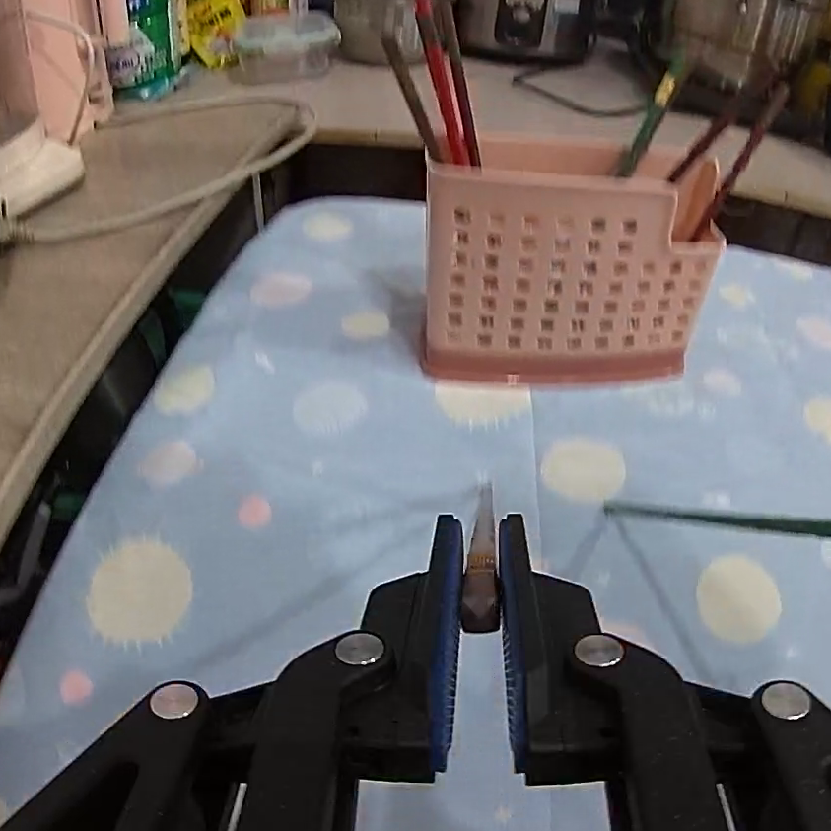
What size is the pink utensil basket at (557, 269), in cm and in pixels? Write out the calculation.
Real size ≈ 15.7 cm
Edges: (571, 383), (577, 143)
Size in the image = √((577 - 571)² + (383 - 143)²) = 240 px
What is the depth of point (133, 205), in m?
0.419
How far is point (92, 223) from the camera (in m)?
0.389
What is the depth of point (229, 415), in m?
0.359
